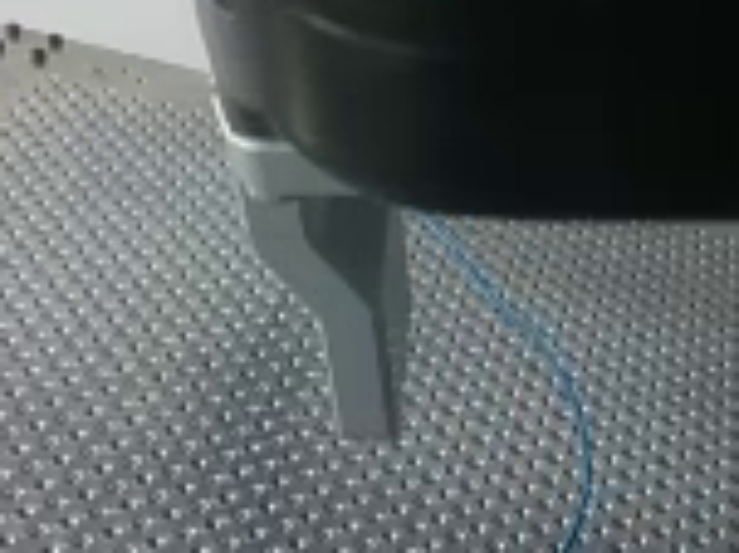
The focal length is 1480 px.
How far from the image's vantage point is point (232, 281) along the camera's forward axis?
0.88 meters

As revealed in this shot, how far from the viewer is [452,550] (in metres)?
0.70

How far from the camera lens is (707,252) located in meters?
0.99

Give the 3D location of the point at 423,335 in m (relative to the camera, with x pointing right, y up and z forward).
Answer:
(0.031, -0.034, 0.857)

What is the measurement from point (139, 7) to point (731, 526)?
1.05 metres

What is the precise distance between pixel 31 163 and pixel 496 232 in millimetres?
294

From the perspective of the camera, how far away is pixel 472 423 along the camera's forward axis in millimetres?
793

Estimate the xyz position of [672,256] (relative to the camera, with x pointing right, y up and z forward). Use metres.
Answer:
(0.201, 0.013, 0.974)

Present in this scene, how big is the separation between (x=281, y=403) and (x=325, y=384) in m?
0.03

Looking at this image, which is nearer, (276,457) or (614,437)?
(276,457)

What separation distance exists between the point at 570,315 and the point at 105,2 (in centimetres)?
88.2

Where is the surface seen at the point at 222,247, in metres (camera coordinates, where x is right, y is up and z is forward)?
(-0.087, 0.017, 0.911)

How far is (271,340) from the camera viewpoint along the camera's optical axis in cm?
83.4

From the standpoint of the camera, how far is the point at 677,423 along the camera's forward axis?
0.82 metres

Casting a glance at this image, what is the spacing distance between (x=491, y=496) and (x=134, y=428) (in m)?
0.18

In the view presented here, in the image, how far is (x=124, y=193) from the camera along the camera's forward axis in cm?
94.8

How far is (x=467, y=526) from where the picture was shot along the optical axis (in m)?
0.72

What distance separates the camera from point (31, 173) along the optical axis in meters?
0.95

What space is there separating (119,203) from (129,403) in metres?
0.20
